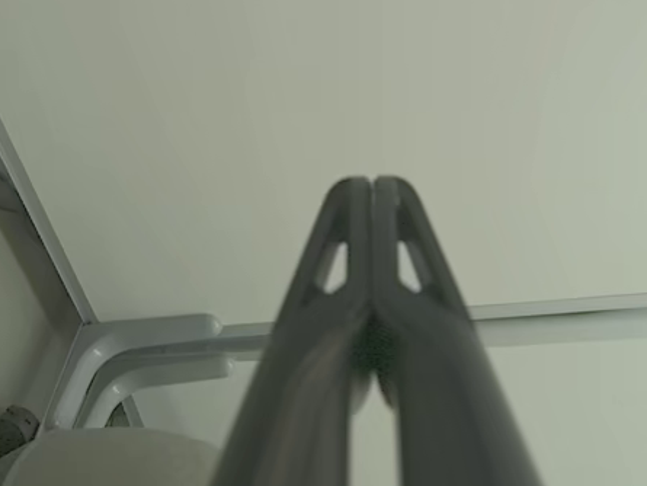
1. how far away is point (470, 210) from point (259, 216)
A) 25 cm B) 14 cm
A)
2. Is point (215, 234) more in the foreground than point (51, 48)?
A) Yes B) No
B)
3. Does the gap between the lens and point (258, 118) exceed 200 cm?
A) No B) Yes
A)
